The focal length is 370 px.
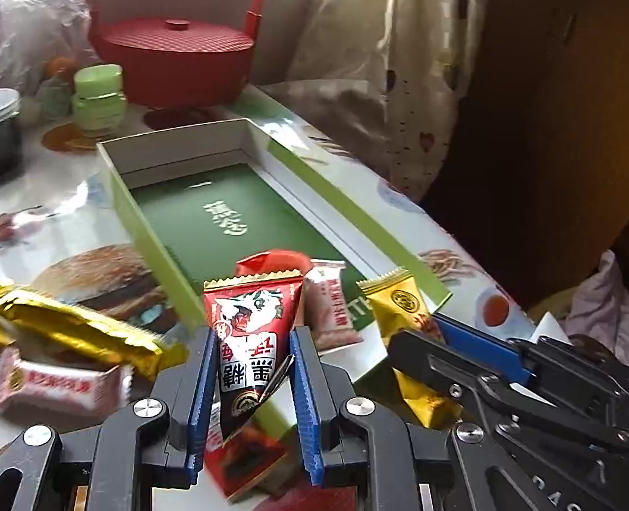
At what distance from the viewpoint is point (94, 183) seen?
0.257 m

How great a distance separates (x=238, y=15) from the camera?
1.875 feet

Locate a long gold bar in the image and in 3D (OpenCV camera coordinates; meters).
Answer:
(68, 321), at (-0.124, 0.035, 0.153)

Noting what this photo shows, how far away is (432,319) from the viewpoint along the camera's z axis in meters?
0.161

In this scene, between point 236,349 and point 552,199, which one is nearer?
point 236,349

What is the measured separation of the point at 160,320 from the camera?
19.7 cm

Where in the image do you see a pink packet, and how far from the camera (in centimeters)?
(56, 384), 13.1 centimeters

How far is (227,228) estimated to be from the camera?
0.265 m

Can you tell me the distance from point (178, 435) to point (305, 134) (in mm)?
395

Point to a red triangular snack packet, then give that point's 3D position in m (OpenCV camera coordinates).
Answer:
[251, 321], at (-0.021, 0.023, 0.123)

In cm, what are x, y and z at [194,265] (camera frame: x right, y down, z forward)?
(-7.8, 0.7, 23.1)

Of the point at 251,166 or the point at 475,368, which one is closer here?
the point at 475,368

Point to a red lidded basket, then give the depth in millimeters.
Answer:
(174, 54), 339 millimeters

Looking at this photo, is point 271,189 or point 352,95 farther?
point 352,95

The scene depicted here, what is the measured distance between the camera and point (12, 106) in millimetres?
213

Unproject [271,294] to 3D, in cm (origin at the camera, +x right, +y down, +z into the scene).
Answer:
(-1.5, 1.4, 13.1)

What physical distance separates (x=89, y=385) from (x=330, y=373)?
0.384 ft

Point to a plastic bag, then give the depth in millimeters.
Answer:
(26, 5), 218 millimeters

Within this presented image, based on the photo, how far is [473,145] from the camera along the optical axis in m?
0.805

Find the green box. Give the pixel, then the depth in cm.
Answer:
(144, 227), 19.8 cm

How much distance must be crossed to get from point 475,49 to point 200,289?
70.1 cm

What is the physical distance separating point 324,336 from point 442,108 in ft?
2.036

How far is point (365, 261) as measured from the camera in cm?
28.5
